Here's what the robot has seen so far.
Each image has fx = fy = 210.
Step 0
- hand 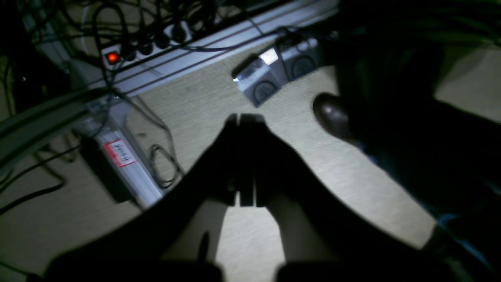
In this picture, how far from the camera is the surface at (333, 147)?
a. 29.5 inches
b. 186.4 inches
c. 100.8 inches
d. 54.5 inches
a
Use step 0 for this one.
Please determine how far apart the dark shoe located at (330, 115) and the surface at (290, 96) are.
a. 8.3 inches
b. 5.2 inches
b
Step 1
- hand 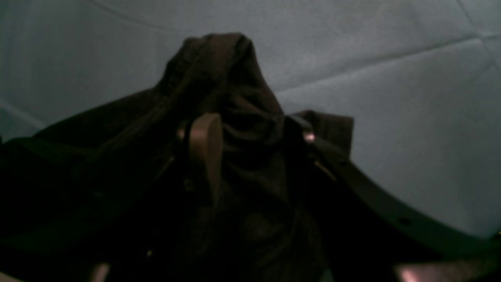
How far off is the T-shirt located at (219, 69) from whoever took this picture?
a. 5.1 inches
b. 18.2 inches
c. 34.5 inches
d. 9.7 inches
a
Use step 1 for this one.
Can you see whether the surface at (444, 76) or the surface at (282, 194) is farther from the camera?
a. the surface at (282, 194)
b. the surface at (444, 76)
b
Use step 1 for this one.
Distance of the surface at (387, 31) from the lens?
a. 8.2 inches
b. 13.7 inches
a
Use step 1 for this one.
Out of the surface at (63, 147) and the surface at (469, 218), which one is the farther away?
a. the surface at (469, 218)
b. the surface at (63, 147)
a
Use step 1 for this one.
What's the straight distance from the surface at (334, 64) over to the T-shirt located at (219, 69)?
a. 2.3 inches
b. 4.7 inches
b
